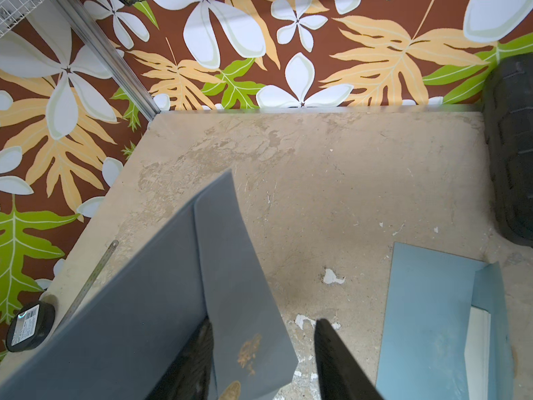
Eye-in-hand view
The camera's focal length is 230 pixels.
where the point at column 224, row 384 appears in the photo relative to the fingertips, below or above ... below
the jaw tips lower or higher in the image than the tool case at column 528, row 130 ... lower
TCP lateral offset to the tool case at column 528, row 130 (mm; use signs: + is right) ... 335
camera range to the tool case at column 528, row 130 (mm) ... 287
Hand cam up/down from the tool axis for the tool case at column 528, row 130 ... up
